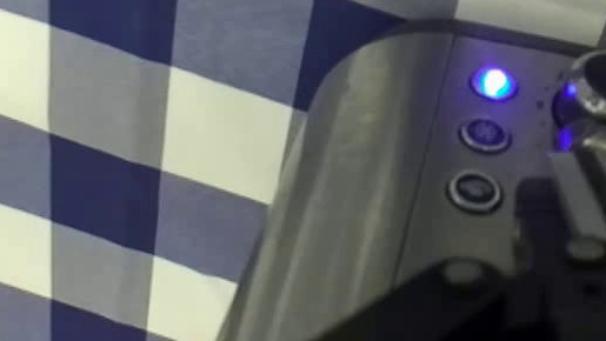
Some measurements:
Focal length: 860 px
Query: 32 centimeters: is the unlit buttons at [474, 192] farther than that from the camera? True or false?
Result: False.
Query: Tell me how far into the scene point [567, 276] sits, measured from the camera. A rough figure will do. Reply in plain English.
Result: From the viewpoint of this photo, point [567, 276] is 12 centimeters away.
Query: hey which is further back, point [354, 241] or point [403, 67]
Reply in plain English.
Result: Looking at point [354, 241] and point [403, 67], the one further back is point [403, 67].
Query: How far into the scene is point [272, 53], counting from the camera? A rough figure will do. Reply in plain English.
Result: In camera coordinates, point [272, 53] has a depth of 26 centimeters.
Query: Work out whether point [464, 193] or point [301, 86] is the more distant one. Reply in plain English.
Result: In terms of distance to the camera, between point [464, 193] and point [301, 86] the larger belongs to point [301, 86].
